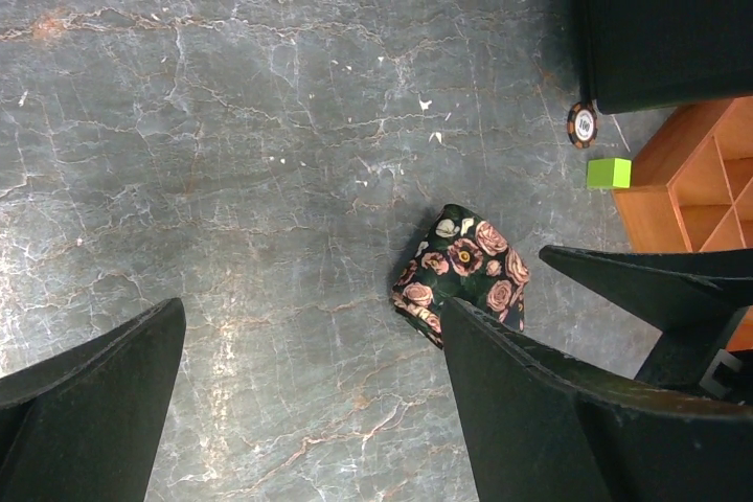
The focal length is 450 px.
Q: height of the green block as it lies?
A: Its top is 0.025 m up.
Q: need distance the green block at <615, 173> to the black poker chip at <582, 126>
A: My estimate is 0.050 m.
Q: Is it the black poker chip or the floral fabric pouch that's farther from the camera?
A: The farther one is the black poker chip.
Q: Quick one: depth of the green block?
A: It's about 0.389 m away.
